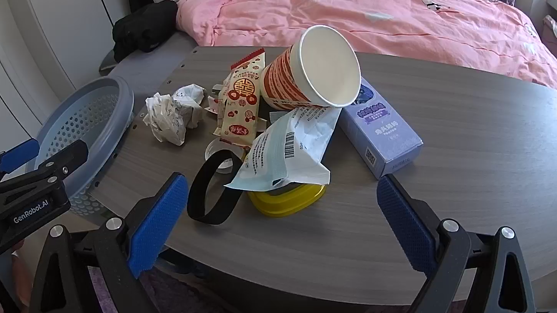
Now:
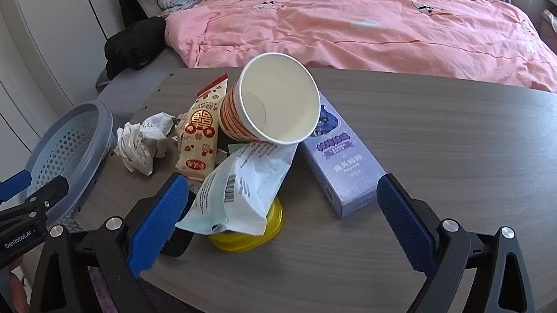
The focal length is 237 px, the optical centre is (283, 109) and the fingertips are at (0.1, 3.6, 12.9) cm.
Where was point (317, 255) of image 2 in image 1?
[360, 214]
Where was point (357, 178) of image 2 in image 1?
[396, 141]
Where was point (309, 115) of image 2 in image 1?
[351, 85]
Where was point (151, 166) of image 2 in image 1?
[184, 136]
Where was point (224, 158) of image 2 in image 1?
[266, 124]
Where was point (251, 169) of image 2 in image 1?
[301, 131]
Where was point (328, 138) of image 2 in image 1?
[366, 107]
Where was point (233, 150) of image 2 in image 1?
[278, 116]
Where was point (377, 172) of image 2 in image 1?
[411, 136]
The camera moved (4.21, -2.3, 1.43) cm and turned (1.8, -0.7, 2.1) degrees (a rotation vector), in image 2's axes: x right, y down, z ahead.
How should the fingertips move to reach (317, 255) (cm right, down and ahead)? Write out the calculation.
In image 1: (360, 214)
Lens distortion: too large to triangulate
Depth ~ 15.4 cm
Right of the camera ~ 2.6 cm
Down from the camera ~ 11.2 cm
Offset = (right, down, depth) - fingertips = (2.6, 11.2, 15.4) - (0.1, 3.6, 12.9) = (2.5, 7.6, 2.5) cm
Between the fingers? no
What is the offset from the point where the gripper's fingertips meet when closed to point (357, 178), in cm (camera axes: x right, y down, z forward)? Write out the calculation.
In image 1: (396, 141)
Lens distortion: too large to triangulate
Depth ~ 16.4 cm
Right of the camera ~ 5.5 cm
Down from the camera ~ 5.2 cm
Offset = (right, down, depth) - fingertips = (5.5, 5.2, 16.4) - (0.1, 3.6, 12.9) = (5.4, 1.6, 3.5) cm
Between the fingers? no
